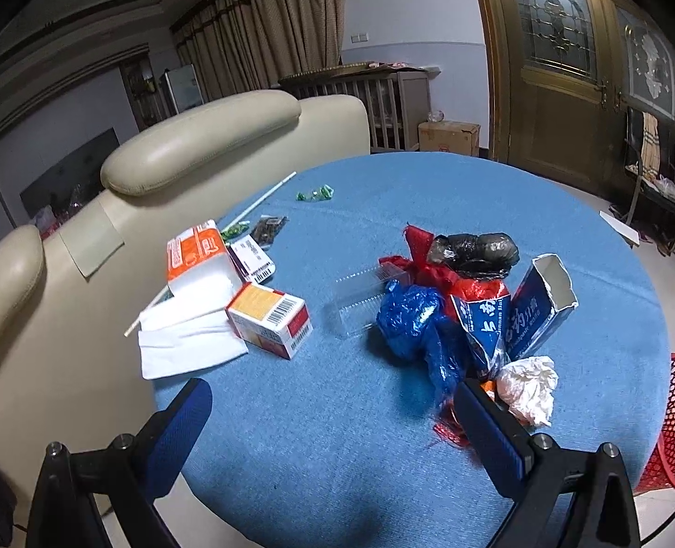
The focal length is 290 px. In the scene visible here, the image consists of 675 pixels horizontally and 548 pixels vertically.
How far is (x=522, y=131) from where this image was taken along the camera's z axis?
189.4cm

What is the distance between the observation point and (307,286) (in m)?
0.371

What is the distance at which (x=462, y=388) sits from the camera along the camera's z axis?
0.098m

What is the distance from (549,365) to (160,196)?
66.3cm

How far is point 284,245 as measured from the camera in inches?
18.07

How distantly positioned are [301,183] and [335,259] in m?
0.333

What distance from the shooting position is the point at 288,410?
240 millimetres

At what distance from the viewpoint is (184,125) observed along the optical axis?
47.6cm

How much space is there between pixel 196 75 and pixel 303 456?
16.200 ft

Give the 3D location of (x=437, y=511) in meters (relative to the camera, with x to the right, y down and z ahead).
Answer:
(0.078, 0.176, 0.149)

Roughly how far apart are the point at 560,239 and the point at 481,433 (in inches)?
18.02

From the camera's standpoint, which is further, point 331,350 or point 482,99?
point 482,99

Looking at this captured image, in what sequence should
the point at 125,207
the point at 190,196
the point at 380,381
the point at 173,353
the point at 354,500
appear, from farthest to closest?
1. the point at 190,196
2. the point at 125,207
3. the point at 173,353
4. the point at 380,381
5. the point at 354,500

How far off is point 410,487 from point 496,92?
2.710 meters

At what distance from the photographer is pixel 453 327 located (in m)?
0.209

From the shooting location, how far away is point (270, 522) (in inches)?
6.16

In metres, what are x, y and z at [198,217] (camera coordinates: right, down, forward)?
(-0.303, -0.129, 0.567)

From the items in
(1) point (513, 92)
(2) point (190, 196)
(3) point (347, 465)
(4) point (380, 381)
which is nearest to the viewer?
(3) point (347, 465)

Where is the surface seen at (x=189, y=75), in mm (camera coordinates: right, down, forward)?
(-2222, -3140, 3147)

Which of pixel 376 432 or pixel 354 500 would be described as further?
pixel 376 432

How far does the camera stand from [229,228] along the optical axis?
51.6 cm

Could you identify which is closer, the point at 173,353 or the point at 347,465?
the point at 347,465

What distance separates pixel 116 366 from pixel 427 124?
2.484m
